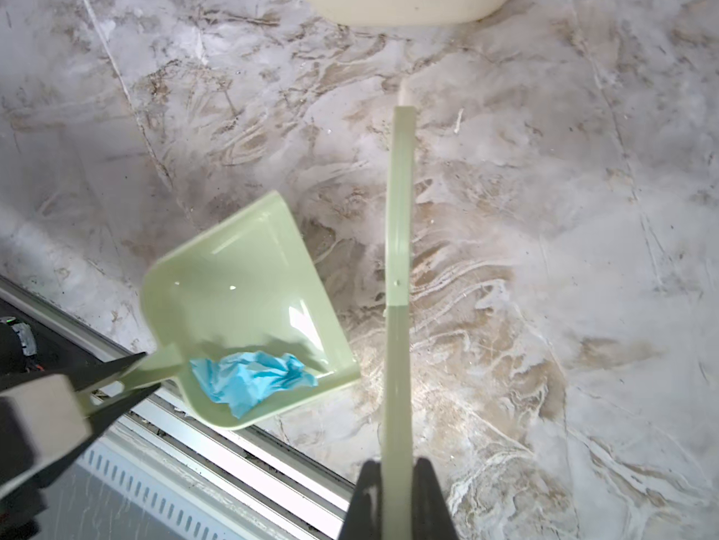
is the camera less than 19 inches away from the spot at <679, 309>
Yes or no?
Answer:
Yes.
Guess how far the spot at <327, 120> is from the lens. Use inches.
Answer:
It's roughly 12.8 inches from the lens.
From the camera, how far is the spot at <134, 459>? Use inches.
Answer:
I'd estimate 16.5 inches.
